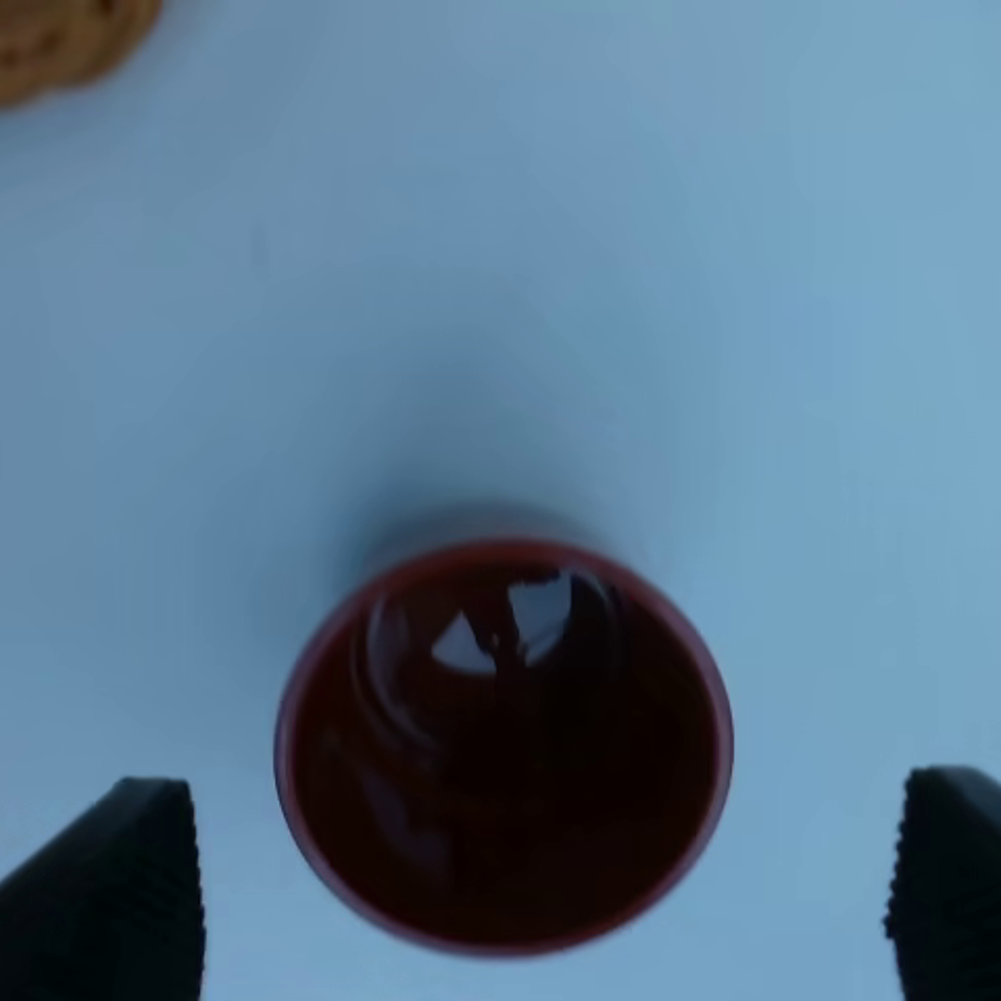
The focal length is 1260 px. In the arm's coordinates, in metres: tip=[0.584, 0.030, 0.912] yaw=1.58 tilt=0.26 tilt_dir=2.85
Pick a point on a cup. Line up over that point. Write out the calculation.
Cup: at (503, 741)
Where the gripper would land: (460, 518)
Offset right in the picture: about 0.009 m
Offset up in the picture: about -0.052 m
Picture right, in the arm's axes = (cos(yaw), sin(yaw)) = (cos(1.58), sin(1.58)) = (-0.009, 1.000)
Picture up, in the arm's axes = (-sin(yaw), cos(yaw)) = (-1.000, -0.009)
Move = offset right * picture right + offset up * picture up = 0.009 * (-0.009, 1.000) + (-0.052) * (-1.000, -0.009) = (0.052, 0.009) m
New position = tip + move = (0.584, 0.030) + (0.052, 0.009) = (0.636, 0.039) m
Length of the move = sqrt(0.052^2 + 0.009^2) = 0.053 m
Lined up to begin with (within 0.02 m)? 0.053 >= 0.02, so no
